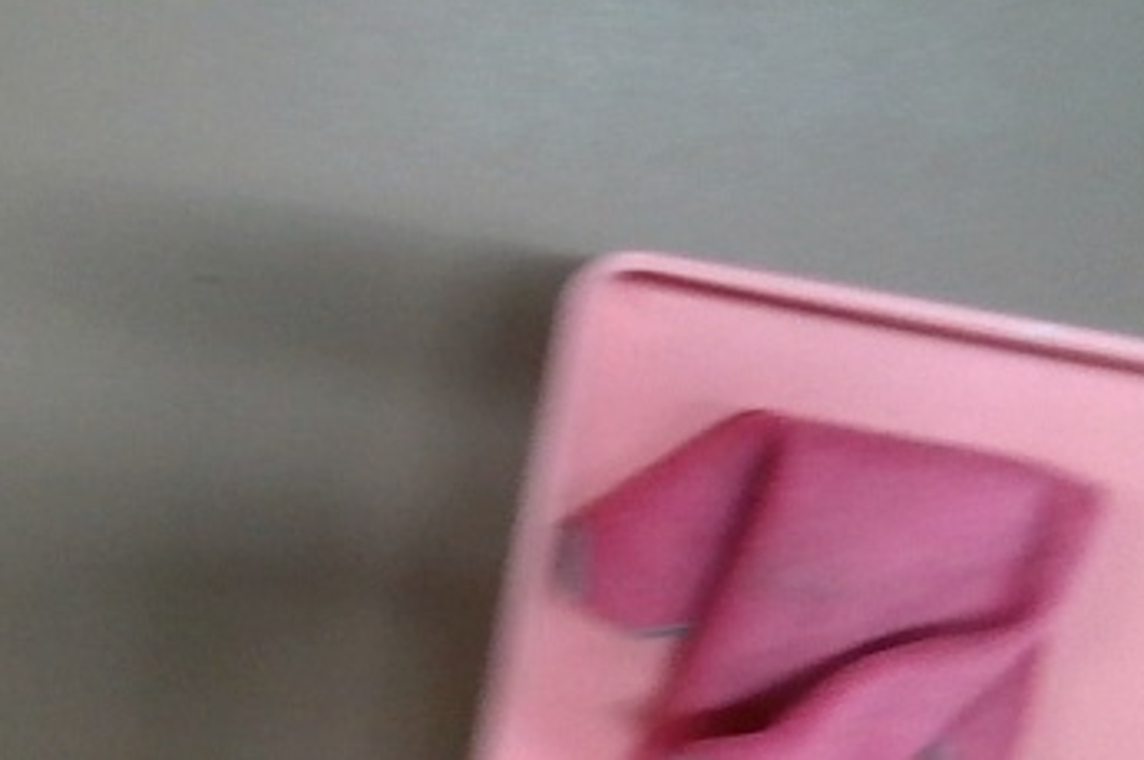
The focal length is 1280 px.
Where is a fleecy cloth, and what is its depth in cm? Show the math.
Location: (861, 583)
Edges: (656, 699), (1095, 499)
Size in pixels = sqrt((1095 - 656)^2 + (699 - 499)^2) = 482 px
Physical size: about 14.0 cm
Depth = focal length * physical size / size in pixels = 1280 * 14.0 / 482 = 37.2 cm
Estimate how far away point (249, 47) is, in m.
0.368
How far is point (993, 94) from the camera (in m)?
0.354
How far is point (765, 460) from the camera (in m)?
0.371
